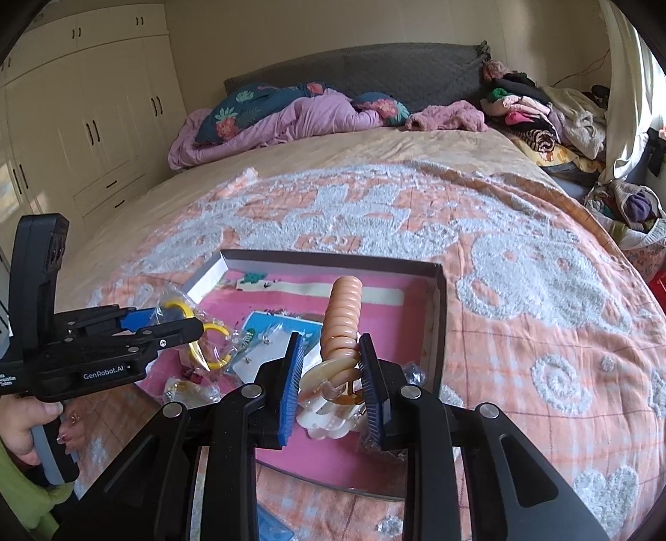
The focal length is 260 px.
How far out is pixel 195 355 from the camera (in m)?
0.184

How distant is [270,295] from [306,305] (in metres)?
0.053

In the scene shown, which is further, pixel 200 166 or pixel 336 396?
pixel 200 166

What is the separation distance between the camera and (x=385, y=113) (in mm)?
1212

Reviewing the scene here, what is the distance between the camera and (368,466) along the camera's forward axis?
14.9 centimetres

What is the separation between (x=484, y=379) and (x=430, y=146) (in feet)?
2.916

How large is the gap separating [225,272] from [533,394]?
40.8cm

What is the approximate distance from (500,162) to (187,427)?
2.897ft

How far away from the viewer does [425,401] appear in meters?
0.070

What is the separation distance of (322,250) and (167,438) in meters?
0.341

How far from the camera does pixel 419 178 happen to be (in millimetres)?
573

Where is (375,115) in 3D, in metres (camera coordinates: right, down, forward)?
(0.231, -0.838, 1.230)

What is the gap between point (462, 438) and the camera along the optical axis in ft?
0.205

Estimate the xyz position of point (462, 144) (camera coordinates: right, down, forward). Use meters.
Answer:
(0.497, -0.483, 0.836)

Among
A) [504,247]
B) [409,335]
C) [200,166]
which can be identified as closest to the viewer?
[409,335]

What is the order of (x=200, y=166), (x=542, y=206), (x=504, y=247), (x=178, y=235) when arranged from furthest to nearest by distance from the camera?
(x=200, y=166)
(x=178, y=235)
(x=542, y=206)
(x=504, y=247)

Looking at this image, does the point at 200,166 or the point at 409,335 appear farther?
the point at 200,166

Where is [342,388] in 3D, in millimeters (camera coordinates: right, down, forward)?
(4, 53, 110)

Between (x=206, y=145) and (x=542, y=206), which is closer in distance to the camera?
(x=542, y=206)

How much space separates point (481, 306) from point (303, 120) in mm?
1352

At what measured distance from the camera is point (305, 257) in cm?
32.3

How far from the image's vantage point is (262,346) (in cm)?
23.9

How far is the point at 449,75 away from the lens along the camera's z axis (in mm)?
1305
